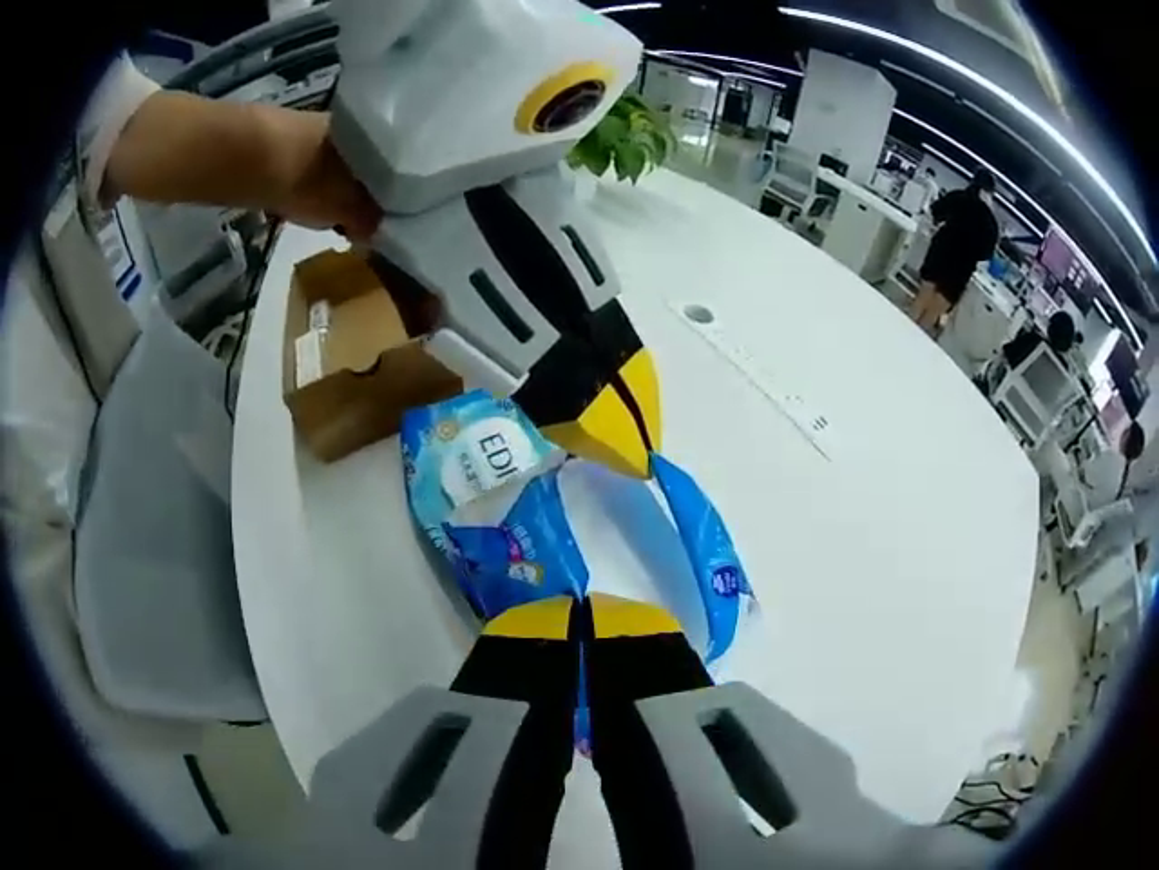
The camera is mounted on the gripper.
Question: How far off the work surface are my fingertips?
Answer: Approximately 5.5 inches.

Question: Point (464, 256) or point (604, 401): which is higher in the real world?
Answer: Point (464, 256).

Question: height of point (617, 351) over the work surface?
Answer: Approximately 7.2 inches.

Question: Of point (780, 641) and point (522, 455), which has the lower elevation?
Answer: Point (780, 641).

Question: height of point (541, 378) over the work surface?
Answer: Approximately 7.4 inches.

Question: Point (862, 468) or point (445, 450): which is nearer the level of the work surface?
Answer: Point (862, 468).

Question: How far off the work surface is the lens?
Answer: Approximately 10.7 inches.

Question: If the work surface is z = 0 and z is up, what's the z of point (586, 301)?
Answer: Approximately 7.8 inches.

